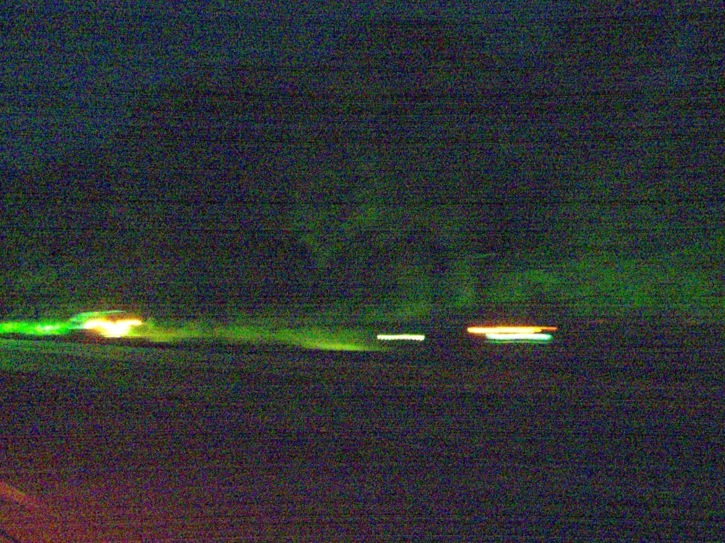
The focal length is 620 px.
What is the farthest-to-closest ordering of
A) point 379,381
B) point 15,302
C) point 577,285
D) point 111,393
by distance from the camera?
point 15,302, point 577,285, point 111,393, point 379,381

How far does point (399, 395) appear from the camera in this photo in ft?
27.9

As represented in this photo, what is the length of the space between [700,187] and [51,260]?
181 feet

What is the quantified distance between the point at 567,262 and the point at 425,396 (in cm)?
2481

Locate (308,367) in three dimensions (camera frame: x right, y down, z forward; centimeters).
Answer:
(-81, 143, 949)

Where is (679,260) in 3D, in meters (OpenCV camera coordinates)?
(12.78, -0.46, 24.03)

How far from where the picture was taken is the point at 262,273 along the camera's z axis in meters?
45.1

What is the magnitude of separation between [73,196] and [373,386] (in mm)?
55212

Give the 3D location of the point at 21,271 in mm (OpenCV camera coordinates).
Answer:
(-31182, 93, 59611)

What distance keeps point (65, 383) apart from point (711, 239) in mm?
22484

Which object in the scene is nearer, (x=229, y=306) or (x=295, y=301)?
(x=295, y=301)

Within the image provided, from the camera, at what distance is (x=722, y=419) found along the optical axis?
5.99 m

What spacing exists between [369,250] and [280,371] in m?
24.9

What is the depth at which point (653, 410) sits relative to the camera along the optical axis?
20.0 ft

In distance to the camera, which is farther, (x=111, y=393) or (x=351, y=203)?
(x=351, y=203)

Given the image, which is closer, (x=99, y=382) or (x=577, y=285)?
(x=99, y=382)

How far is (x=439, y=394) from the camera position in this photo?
7581 millimetres

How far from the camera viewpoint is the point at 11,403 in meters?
11.2

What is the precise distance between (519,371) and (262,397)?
4.74m

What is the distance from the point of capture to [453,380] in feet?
24.8

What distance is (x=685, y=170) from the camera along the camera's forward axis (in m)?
23.6

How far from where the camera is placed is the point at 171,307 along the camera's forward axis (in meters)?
52.7

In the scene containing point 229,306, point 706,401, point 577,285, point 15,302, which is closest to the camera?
point 706,401
